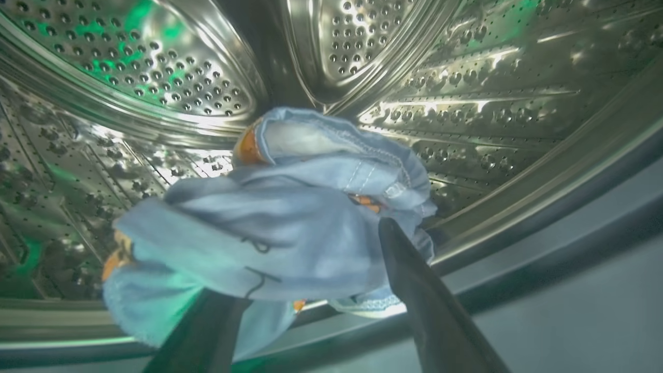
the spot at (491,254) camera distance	13 centimetres
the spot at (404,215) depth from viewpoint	12 centimetres
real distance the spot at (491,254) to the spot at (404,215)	5 centimetres
